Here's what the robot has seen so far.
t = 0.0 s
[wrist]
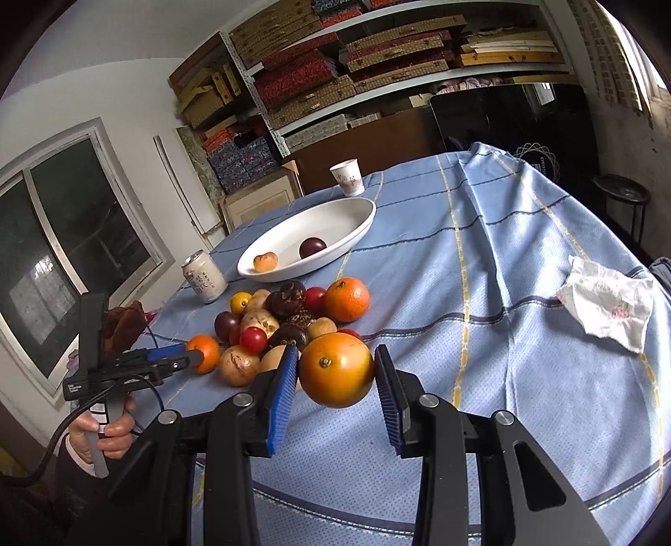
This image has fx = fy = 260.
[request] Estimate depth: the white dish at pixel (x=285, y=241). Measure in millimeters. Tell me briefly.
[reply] Depth: 514 millimeters.
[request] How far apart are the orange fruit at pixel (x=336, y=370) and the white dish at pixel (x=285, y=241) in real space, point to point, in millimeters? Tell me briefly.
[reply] About 442 millimeters apart.
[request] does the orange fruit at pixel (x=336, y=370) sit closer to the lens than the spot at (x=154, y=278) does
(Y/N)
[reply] Y
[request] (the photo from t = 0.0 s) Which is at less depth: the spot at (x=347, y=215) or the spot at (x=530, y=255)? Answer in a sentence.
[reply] The spot at (x=530, y=255) is closer.
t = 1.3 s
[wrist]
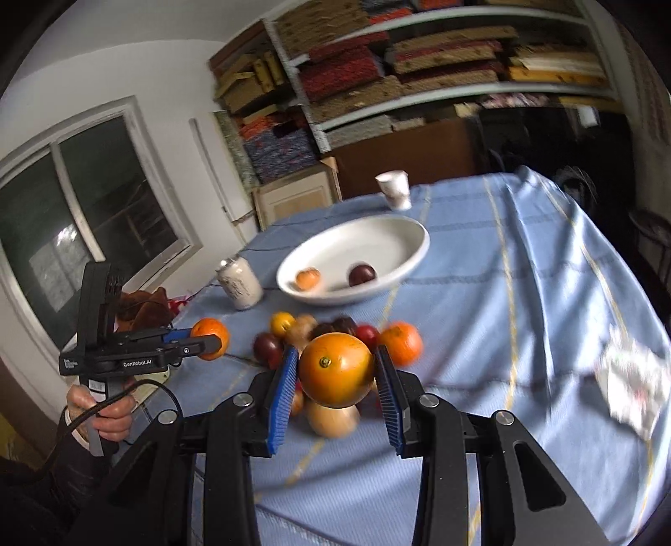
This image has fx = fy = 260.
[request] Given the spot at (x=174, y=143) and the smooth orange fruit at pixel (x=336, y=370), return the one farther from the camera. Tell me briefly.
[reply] Looks like the spot at (x=174, y=143).
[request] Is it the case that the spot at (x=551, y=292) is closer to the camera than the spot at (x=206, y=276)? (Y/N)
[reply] Y
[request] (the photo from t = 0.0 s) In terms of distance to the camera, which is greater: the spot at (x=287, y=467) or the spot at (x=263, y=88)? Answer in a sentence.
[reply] The spot at (x=263, y=88) is farther.
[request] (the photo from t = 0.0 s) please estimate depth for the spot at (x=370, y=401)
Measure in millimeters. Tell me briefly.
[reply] Somewhere near 170 millimeters.
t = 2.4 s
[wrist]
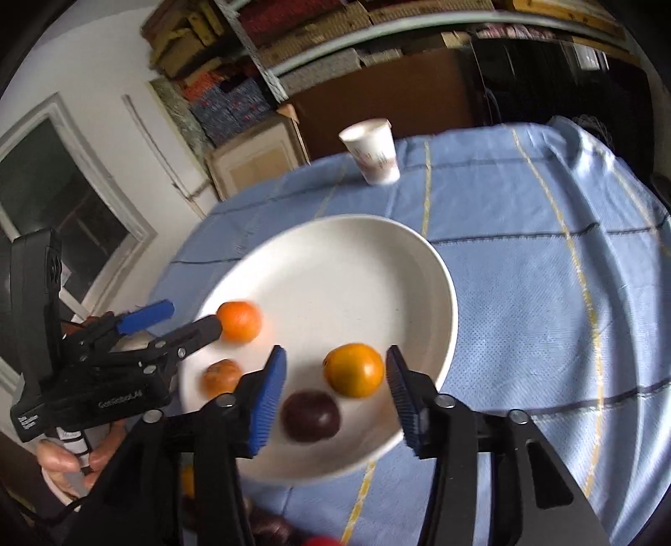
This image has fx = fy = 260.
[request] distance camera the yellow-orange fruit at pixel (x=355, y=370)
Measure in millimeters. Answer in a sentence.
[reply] I'd say 152 millimeters.
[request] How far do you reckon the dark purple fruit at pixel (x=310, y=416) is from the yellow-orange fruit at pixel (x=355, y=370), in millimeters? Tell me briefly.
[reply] 39 millimeters or so.
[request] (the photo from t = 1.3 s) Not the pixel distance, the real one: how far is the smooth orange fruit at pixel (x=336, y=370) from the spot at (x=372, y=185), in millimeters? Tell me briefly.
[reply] Roughly 1455 millimeters in a straight line.
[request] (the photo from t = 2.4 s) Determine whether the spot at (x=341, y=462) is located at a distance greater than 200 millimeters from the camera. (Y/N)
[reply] N
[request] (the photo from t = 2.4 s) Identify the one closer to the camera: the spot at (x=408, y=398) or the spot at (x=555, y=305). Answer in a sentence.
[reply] It's the spot at (x=408, y=398).
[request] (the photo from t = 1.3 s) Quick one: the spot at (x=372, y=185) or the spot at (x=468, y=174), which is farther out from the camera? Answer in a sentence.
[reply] The farther one is the spot at (x=372, y=185).
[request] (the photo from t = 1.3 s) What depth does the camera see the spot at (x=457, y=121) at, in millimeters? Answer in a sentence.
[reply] The spot at (x=457, y=121) sits about 1008 millimeters away.
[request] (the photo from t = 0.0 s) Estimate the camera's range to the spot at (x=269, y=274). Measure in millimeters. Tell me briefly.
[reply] Roughly 344 millimeters.
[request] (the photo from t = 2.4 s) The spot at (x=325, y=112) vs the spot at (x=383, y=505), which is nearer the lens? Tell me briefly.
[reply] Going with the spot at (x=383, y=505).
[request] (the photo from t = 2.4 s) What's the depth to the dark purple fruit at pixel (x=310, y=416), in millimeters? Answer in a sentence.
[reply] It's 138 millimeters away.
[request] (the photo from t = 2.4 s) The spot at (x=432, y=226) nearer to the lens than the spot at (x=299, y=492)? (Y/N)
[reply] N
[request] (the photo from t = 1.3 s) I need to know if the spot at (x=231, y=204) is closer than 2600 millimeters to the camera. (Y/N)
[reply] Y
